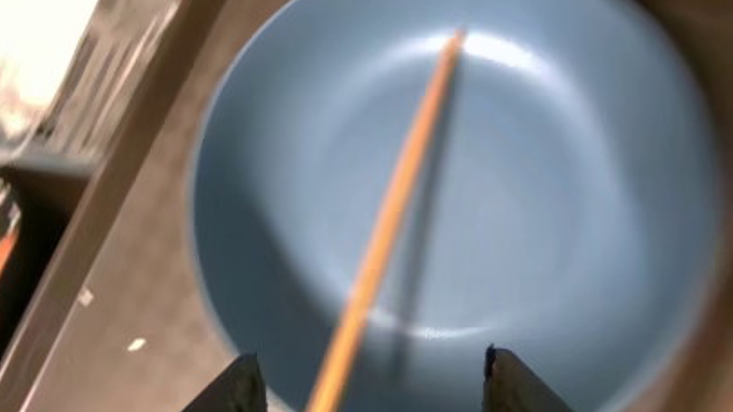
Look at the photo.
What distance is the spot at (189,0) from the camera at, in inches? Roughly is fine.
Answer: 12 inches.
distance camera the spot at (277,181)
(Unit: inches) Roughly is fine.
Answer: The depth is 11 inches.
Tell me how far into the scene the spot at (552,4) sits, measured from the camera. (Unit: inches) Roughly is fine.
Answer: Its depth is about 9 inches.
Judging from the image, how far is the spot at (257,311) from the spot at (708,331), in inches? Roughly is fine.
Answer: Roughly 7 inches.
